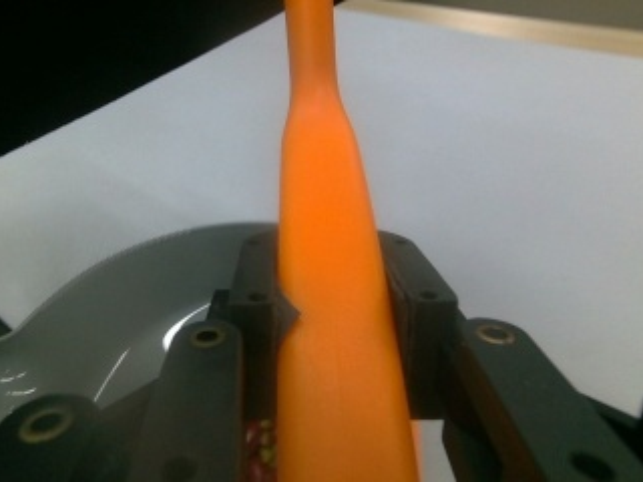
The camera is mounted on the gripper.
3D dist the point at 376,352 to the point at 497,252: 15.6 cm.
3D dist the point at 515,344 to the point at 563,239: 17.1 cm.
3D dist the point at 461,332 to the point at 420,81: 30.6 cm.
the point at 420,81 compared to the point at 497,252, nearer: The point at 497,252.
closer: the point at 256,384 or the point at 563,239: The point at 256,384.
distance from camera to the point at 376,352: 8.0 cm.
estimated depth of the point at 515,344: 7.1 cm.
